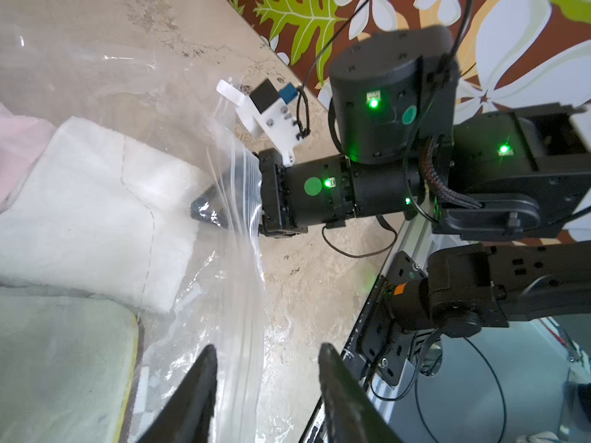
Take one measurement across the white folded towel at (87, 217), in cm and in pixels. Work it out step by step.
Actual size ≈ 15.8 cm
Edge pixels: (66, 288), (114, 131)
Size in the image = √((114 − 66)² + (288 − 131)²) = 164 px
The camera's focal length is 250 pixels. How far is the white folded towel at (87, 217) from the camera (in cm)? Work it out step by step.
Distance from the camera = focal length × actual size / size in the image = 250 × 15.8 / 164 = 24.1 cm
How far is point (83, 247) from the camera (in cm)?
22.6
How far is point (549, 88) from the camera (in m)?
0.378
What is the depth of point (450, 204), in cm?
16.3
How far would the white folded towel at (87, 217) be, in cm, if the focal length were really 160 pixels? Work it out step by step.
Distance from the camera = focal length × actual size / size in the image = 160 × 15.8 / 164 = 15.4 cm
